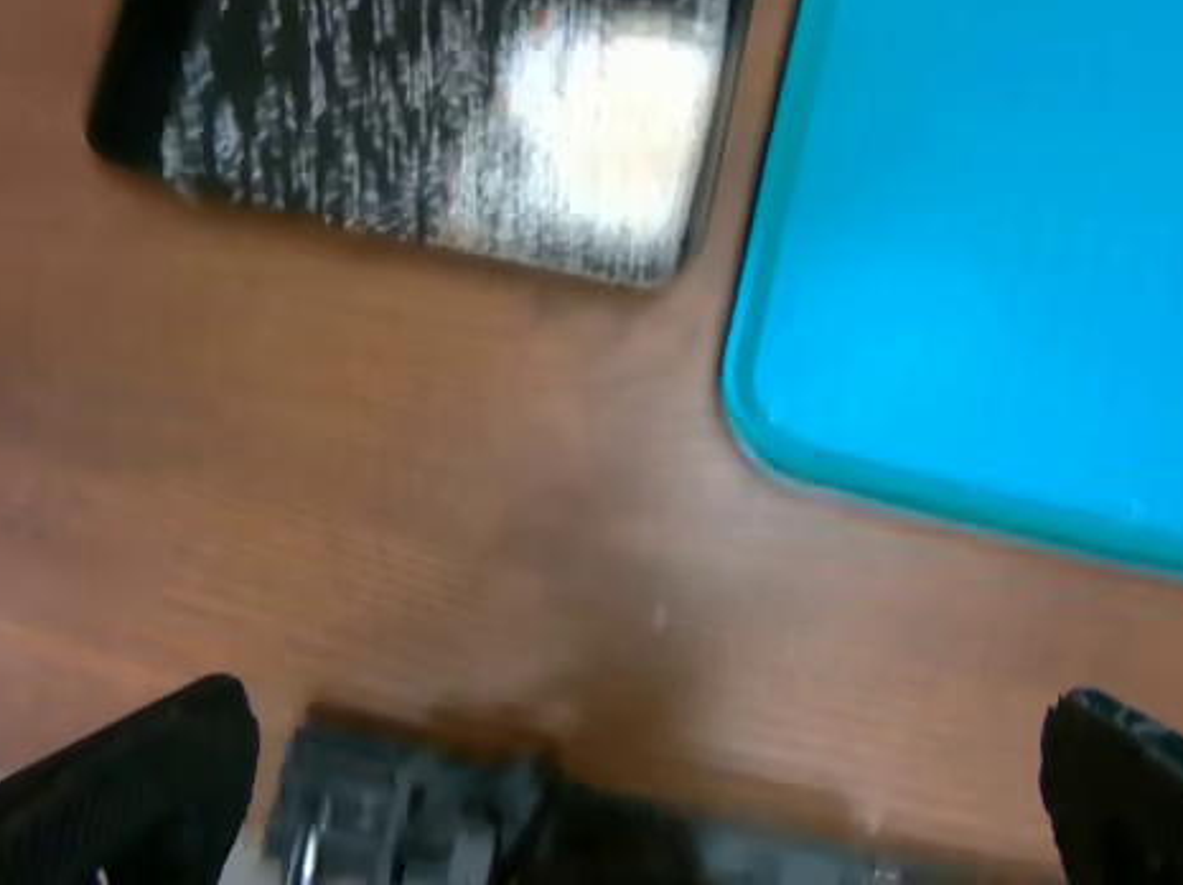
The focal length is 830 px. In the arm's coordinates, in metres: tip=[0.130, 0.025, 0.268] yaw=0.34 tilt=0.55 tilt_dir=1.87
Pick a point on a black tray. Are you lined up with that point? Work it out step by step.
Black tray: pixel (436, 110)
Spot straight below the gripper: (636, 561)
Offset right in the image ≈ -0.095 m
Offset up in the image ≈ 0.208 m
Image right, in the arm's axes = (cos(yaw), sin(yaw)) = (cos(0.34), sin(0.34)) = (0.943, 0.333)
Image up, in the arm's axes = (-sin(yaw), cos(yaw)) = (-0.333, 0.943)
Move = offset right * image right + offset up * image up = -0.095 * (0.943, 0.333) + 0.208 * (-0.333, 0.943) = (-0.159, 0.165) m
Goal = tip + move = (0.130, 0.025) + (-0.159, 0.165) = (-0.029, 0.190) m
Distance to move = sqrt((-0.159)^2 + 0.165^2) = 0.229 m
Lined up (within 0.02 m)? 0.229 >= 0.02, so no
